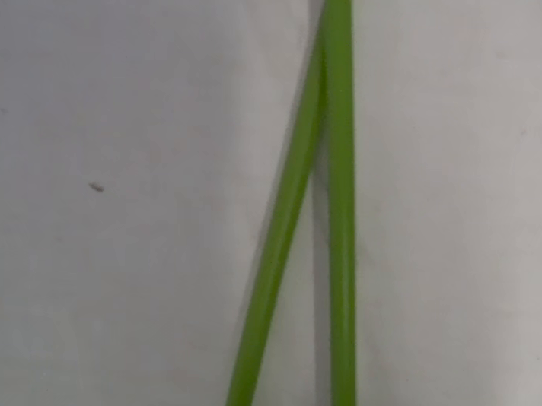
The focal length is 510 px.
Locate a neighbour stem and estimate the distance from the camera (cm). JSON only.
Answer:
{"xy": [285, 207], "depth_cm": 9.5}

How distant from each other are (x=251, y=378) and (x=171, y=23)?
0.211ft

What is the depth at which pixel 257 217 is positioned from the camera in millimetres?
98

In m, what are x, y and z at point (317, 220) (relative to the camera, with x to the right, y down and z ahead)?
(0.009, 0.003, 0.095)

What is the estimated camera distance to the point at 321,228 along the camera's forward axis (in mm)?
95

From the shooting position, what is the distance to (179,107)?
0.336 feet

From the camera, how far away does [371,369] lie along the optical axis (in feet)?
0.304

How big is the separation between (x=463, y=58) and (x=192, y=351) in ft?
0.236

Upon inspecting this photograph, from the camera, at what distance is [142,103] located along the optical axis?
10.4cm

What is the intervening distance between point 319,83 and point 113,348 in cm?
6.4

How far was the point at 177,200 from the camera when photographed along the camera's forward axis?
0.336 feet

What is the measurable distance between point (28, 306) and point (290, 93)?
0.221ft

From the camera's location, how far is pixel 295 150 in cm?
9.5

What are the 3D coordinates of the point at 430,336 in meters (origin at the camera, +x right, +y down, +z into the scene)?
(0.030, 0.023, 0.090)

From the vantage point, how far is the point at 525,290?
3.38 inches
